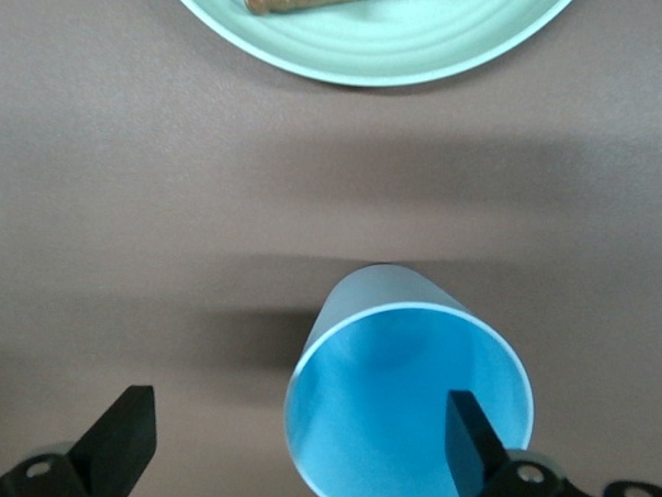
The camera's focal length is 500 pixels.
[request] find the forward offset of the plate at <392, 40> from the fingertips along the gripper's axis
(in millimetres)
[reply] Approximately 49 millimetres
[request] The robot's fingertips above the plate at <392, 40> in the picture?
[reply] No
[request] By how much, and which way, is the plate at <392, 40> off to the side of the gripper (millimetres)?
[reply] Right by 35 millimetres
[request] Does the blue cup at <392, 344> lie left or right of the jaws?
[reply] Right
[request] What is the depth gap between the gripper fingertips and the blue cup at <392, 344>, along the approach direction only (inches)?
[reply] Approximately 2.7 inches
